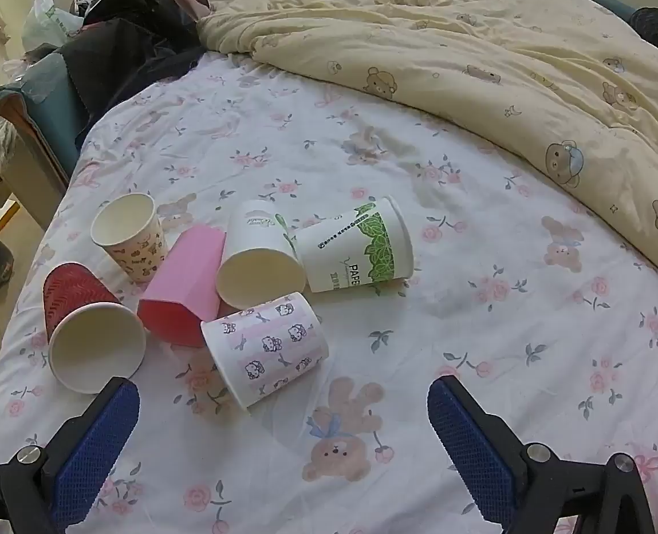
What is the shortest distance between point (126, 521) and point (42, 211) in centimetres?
100.6

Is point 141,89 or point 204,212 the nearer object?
point 204,212

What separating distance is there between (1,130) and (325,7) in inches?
38.72

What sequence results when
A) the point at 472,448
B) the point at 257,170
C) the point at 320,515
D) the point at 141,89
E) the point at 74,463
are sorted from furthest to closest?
the point at 141,89, the point at 257,170, the point at 320,515, the point at 472,448, the point at 74,463

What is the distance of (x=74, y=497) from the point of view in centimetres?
5.3

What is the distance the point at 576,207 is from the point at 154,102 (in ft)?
2.362

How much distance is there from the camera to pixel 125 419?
0.087 m

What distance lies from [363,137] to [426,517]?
426 mm

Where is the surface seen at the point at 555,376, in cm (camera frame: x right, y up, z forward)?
(17.7, -8.0, 22.0)

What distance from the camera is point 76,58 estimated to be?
1.626ft

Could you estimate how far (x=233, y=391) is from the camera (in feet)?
0.666

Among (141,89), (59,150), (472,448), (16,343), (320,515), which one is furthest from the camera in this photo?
(141,89)

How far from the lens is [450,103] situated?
1.336 feet

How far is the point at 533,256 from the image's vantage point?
11.56 inches

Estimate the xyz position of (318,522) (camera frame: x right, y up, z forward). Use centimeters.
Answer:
(-0.1, -15.9, 17.8)

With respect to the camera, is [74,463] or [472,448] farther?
[472,448]

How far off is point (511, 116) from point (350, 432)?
376 millimetres

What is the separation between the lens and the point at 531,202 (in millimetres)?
330

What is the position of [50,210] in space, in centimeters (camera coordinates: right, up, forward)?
(-80.8, 17.9, 78.9)

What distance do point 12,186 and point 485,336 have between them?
1.137m

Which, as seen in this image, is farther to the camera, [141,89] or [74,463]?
[141,89]

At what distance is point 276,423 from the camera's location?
0.759 feet

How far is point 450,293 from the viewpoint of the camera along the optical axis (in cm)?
28.8
